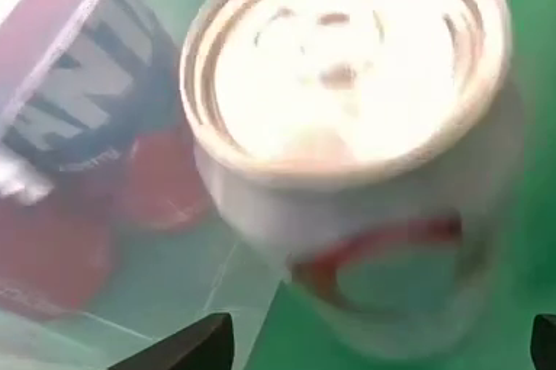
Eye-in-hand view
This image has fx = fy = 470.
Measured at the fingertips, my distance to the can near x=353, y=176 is 2 inches.
